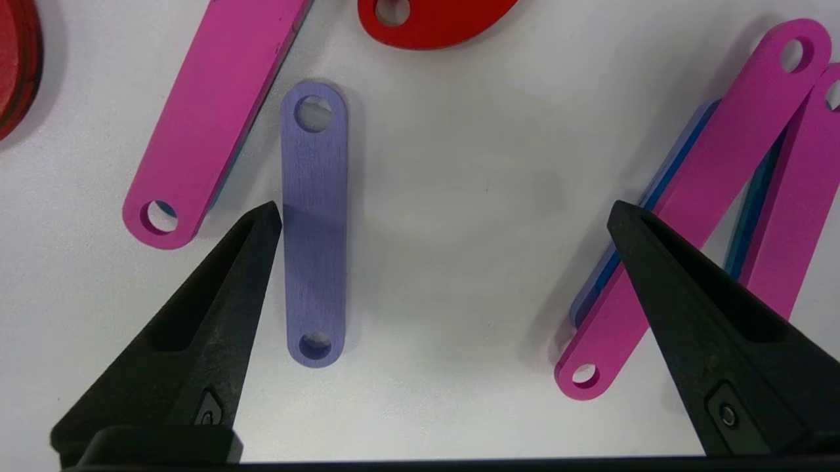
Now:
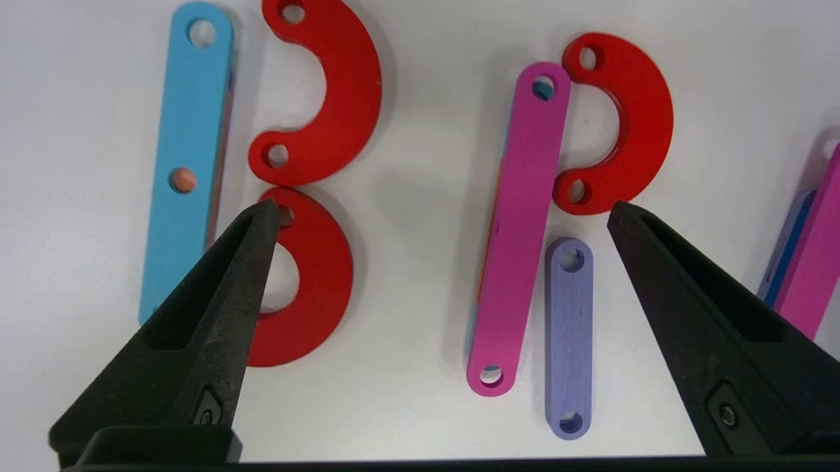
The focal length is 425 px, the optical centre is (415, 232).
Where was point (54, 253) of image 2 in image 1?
out of view
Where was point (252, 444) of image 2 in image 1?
out of view
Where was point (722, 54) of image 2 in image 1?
out of view
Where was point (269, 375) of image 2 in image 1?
out of view
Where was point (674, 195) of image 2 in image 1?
[539, 59]
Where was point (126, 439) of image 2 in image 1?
on the gripper
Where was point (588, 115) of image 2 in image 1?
out of view
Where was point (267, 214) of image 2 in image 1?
on the gripper
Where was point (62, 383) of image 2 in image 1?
out of view
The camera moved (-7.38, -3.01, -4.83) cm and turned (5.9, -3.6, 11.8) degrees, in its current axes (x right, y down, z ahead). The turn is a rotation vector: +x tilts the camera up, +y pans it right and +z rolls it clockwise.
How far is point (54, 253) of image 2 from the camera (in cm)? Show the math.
Match in image 1: out of view, so can't triangulate
Depth by eye ≈ 16.0 cm
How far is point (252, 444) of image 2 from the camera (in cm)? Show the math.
Match in image 1: out of view, so can't triangulate
Depth by eye ≈ 17.7 cm
